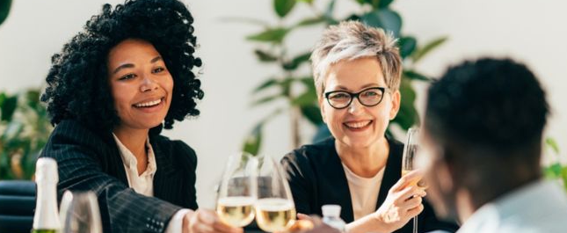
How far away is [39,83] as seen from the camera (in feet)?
17.8

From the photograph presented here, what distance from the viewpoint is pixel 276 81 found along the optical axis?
4982mm

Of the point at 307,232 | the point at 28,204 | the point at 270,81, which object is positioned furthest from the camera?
the point at 270,81

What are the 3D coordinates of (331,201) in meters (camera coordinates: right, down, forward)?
(0.14, 0.25, 2.67)

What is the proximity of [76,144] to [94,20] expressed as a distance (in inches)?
14.3

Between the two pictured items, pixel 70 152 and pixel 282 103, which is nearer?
pixel 70 152

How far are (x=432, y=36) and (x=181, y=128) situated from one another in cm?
157

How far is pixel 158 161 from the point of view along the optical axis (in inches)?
105

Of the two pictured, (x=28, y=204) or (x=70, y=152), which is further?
(x=28, y=204)

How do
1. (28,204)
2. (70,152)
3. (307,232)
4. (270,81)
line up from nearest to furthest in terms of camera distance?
1. (307,232)
2. (70,152)
3. (28,204)
4. (270,81)

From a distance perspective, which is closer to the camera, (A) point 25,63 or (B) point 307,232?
(B) point 307,232

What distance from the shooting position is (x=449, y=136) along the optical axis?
1.39 metres

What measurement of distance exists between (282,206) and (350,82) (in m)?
0.86

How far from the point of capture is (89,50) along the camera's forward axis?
2.53 m

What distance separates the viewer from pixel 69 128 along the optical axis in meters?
2.49

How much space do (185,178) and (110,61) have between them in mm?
426

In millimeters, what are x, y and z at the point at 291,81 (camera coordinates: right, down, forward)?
(42, -188, 4950)

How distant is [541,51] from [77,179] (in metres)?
3.67

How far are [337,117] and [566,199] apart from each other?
1268 mm

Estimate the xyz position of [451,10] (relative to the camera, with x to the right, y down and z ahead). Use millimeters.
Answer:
(977, -614, 5384)

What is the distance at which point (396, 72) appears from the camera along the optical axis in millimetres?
2733

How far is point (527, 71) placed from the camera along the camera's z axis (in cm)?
137

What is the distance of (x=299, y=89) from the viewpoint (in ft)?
18.2
